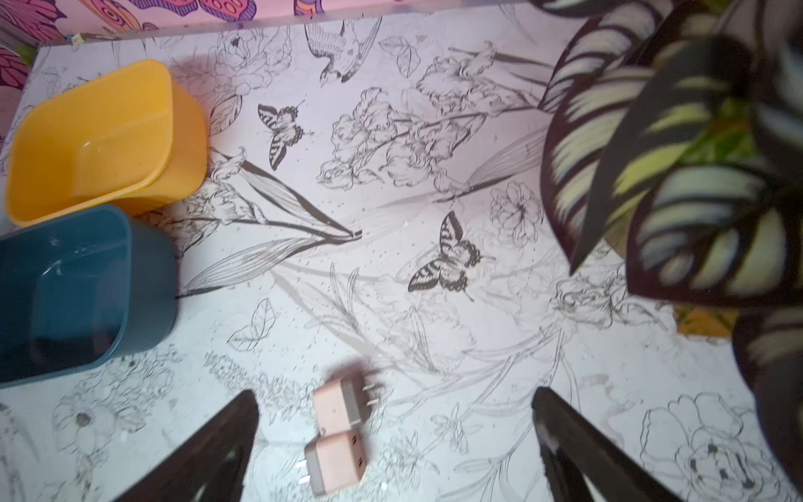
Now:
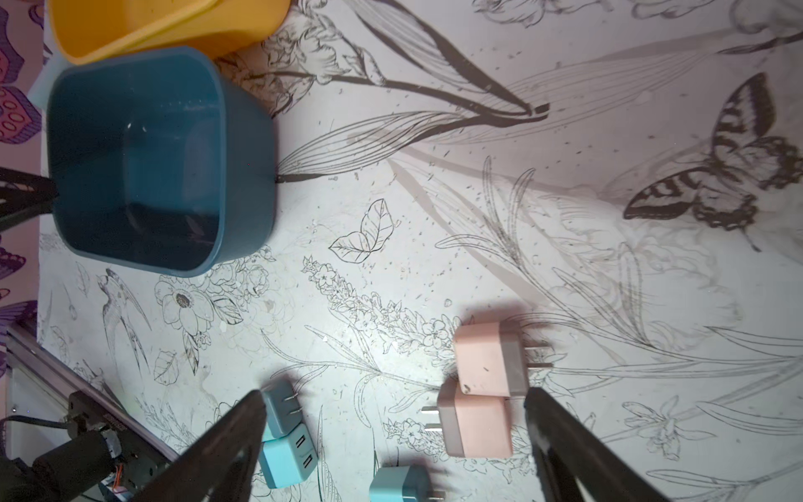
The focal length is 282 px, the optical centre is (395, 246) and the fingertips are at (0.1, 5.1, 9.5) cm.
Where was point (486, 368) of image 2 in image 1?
[334, 410]
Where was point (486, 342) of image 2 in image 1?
[333, 389]
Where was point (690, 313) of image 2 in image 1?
[452, 344]
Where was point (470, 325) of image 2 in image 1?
[329, 382]
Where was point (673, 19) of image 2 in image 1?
[411, 187]
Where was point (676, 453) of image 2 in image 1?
[466, 447]
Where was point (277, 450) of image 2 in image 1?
out of view
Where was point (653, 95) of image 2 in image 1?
[410, 223]
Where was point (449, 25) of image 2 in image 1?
[304, 189]
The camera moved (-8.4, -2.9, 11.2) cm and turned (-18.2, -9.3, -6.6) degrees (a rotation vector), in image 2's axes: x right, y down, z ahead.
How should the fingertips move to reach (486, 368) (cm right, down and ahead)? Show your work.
Same point in image 1: (334, 410)
Lens distortion: small
With the camera's turn undone = (334, 410) rotated by (18.2, 9.3, 6.6) degrees = (374, 299)
Parallax in x = 374 - 486 = -112 px
Pixels from centre = 374 - 395 = -21 px
Depth = (focal length × move right - pixels from centre × move ahead) / parallax = (282 × (-8.4) - (-21) × 11.2) / (-112) = (-2368.8 - (-235.2)) / (-112) = -2133.6 / (-112) = 19.1 cm
Right of the camera ≈ 6.2 cm
Down from the camera ≈ 7.7 cm
From the fingertips = (right, down, depth) - fingertips = (6.2, 7.7, 19.1) - (0.1, 5.1, 9.5) = (6.1, 2.6, 9.6) cm
Is that point where the fingertips would close? no
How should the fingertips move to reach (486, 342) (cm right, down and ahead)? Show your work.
Same point in image 1: (333, 389)
Lens distortion: small
With the camera's turn undone = (333, 389) rotated by (18.2, 9.3, 6.6) degrees = (374, 283)
Parallax in x = 374 - 486 = -112 px
Pixels from centre = 374 - 395 = -21 px
Depth = (focal length × move right - pixels from centre × move ahead) / parallax = (282 × (-8.4) - (-21) × 11.2) / (-112) = (-2368.8 - (-235.2)) / (-112) = -2133.6 / (-112) = 19.1 cm
Right of the camera ≈ 6.2 cm
Down from the camera ≈ 6.0 cm
From the fingertips = (right, down, depth) - fingertips = (6.2, 6.0, 19.1) - (0.1, 5.1, 9.5) = (6.1, 0.9, 9.6) cm
Is that point where the fingertips would close? no
